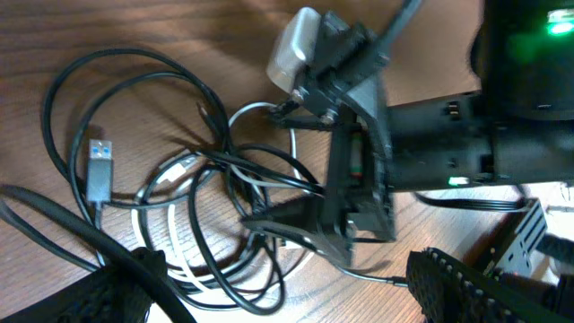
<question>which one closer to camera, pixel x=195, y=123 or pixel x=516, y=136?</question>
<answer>pixel x=516, y=136</answer>
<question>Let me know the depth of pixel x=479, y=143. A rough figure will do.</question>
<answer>15 cm</answer>
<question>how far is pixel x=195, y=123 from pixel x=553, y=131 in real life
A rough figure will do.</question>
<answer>22 cm</answer>
